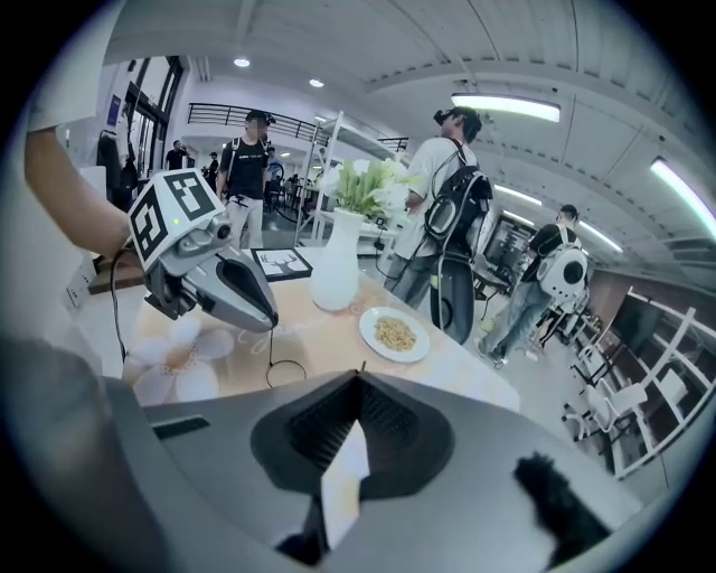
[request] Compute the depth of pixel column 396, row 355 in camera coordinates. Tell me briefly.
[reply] Close to 285 millimeters.
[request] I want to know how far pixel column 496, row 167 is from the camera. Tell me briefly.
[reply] Close to 2701 millimeters.
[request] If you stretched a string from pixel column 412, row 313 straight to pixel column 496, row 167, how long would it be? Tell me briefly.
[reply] approx 4617 millimeters
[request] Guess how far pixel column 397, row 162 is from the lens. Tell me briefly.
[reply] Close to 226 millimeters.
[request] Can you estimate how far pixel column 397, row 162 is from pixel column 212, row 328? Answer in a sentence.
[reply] The distance is about 406 millimeters.
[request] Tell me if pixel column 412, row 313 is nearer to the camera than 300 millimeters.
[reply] Nope.
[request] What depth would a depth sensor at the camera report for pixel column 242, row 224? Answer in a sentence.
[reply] The camera is 1391 millimeters from pixel column 242, row 224.
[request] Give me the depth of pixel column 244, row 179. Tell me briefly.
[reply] About 1158 millimeters from the camera.
